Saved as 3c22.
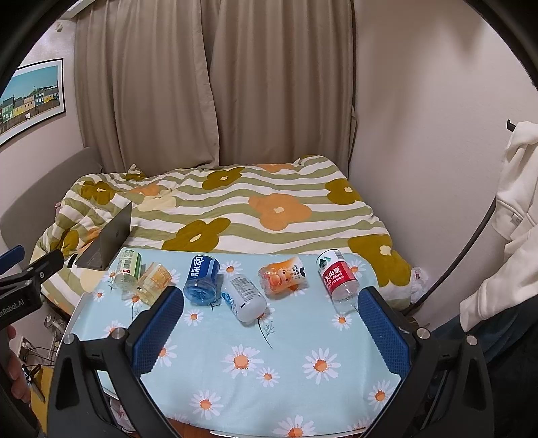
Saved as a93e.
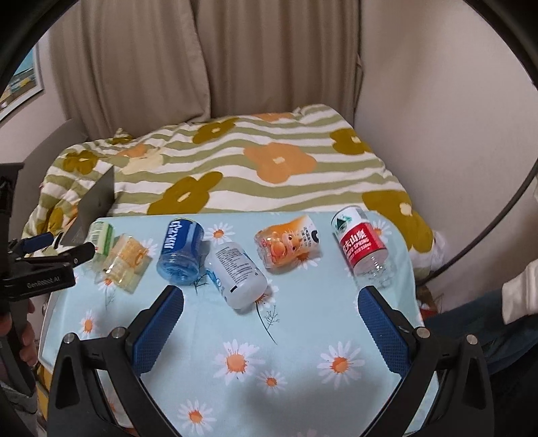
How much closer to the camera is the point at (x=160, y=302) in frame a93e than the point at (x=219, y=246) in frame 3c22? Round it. 66 centimetres
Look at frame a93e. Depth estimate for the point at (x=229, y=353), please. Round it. approximately 23 centimetres
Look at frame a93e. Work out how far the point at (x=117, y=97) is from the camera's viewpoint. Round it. approximately 95 centimetres
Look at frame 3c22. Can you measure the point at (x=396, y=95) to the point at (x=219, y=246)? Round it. approximately 110 centimetres
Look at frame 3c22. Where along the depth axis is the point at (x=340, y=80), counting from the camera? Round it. approximately 111 centimetres
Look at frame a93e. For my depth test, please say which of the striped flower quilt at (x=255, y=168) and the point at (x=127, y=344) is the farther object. the striped flower quilt at (x=255, y=168)
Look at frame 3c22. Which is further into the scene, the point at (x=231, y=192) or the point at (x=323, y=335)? the point at (x=231, y=192)
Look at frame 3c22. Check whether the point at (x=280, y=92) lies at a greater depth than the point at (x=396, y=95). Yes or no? yes
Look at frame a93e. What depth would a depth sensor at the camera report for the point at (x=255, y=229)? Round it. approximately 36 centimetres
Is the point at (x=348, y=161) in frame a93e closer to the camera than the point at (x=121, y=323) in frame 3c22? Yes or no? no
